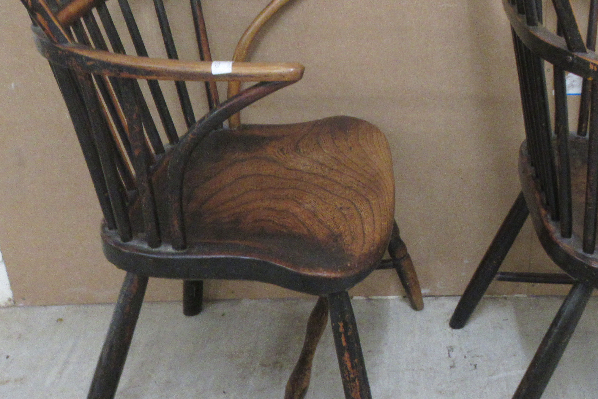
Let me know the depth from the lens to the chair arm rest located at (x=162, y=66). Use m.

Roughly 1.23 meters.

